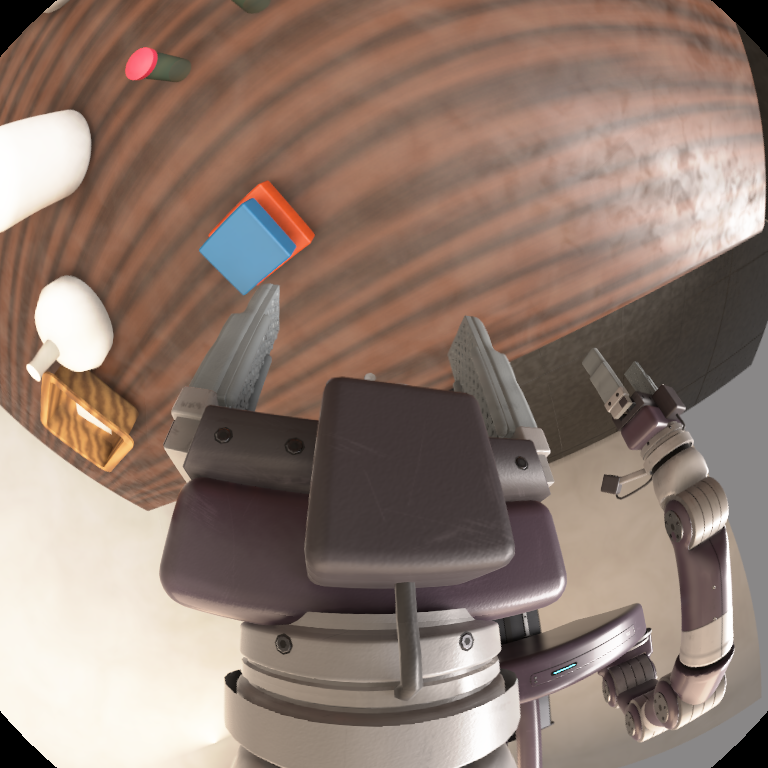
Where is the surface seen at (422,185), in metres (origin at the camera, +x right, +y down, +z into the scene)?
(0.030, -0.156, 0.202)

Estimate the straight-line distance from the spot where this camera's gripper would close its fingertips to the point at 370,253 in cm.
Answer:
12.0

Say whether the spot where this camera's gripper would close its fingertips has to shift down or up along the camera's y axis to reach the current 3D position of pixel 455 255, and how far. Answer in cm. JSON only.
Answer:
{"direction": "up", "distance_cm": 8.0}

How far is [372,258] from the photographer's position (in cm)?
24.8

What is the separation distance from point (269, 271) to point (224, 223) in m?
0.049

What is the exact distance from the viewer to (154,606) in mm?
860

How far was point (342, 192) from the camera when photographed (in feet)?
0.672

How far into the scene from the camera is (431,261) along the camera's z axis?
0.251 m

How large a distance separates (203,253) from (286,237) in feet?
0.206

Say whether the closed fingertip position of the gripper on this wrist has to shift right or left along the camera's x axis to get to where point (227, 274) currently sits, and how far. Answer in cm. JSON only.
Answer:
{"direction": "left", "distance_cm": 10.8}

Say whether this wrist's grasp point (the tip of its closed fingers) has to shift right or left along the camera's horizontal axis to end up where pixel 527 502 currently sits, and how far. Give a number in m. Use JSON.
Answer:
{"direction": "right", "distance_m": 0.045}

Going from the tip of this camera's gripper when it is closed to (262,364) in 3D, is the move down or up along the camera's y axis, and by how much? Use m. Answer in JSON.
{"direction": "down", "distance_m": 0.024}

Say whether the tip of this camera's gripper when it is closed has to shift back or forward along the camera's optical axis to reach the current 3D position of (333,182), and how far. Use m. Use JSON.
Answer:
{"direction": "forward", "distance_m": 0.044}

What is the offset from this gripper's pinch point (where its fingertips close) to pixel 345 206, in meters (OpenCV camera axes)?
(-0.024, -0.109, 0.059)

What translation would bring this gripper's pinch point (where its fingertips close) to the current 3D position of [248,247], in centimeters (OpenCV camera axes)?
(-8.6, -6.1, 2.6)

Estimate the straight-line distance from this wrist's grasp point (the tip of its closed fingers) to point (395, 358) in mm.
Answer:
176

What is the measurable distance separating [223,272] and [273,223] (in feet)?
0.168

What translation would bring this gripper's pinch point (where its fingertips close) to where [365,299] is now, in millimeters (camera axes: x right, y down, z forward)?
(-10, -46, 122)

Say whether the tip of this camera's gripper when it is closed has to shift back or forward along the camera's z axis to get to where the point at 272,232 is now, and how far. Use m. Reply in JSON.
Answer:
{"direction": "forward", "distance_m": 0.023}

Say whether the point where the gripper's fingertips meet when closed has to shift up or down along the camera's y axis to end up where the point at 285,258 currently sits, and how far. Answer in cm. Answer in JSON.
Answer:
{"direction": "up", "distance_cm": 5.3}
